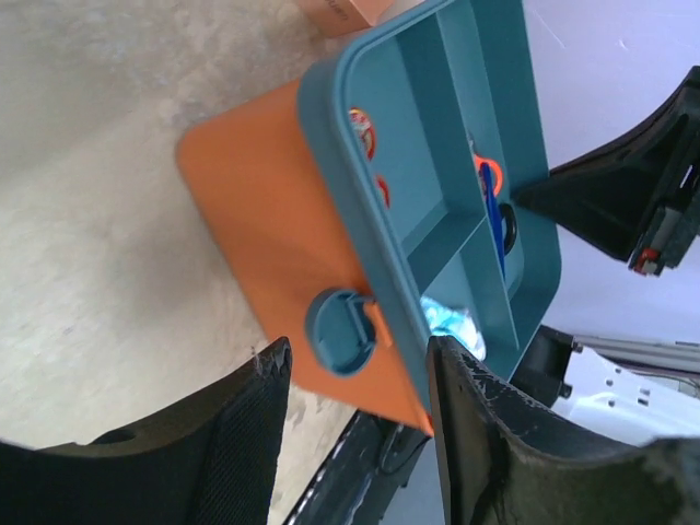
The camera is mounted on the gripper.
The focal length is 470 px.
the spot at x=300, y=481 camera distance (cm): 38
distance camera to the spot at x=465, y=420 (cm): 9
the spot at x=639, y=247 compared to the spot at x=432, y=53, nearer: spot at x=432, y=53
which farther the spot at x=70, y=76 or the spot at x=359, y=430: spot at x=359, y=430
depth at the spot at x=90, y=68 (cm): 24
